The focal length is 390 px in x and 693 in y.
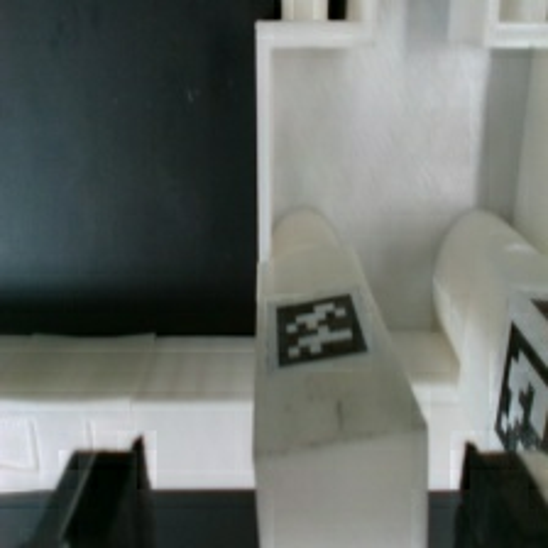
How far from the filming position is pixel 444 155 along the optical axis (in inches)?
5.69

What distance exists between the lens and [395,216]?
0.487 feet

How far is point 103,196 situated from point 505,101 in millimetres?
151

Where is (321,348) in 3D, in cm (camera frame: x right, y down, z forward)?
(1.0, 1.0, 8.8)

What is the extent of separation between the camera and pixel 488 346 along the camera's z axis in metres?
0.117

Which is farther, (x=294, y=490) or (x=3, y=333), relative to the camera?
(x=3, y=333)

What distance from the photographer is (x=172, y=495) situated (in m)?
0.175

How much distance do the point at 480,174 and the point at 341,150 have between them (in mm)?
53

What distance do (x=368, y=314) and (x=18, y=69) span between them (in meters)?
0.132

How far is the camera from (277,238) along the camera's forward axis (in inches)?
5.46

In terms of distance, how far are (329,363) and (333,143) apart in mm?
70

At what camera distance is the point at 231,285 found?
0.156 metres

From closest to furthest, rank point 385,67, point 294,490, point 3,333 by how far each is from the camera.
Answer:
1. point 294,490
2. point 385,67
3. point 3,333

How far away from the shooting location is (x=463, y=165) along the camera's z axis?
0.145 m

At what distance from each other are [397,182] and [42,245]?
0.138m

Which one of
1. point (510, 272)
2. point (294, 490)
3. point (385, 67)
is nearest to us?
point (294, 490)

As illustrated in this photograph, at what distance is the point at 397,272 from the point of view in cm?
15.3

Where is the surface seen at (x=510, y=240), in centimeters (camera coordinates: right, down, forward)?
(7.8, -0.5, 13.1)

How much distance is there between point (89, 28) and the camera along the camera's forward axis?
13.7cm

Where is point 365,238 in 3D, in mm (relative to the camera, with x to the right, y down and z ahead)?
(34, -7, 150)

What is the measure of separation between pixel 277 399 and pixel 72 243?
11.1 centimetres

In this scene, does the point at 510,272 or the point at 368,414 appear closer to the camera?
the point at 368,414

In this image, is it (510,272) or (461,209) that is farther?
(461,209)
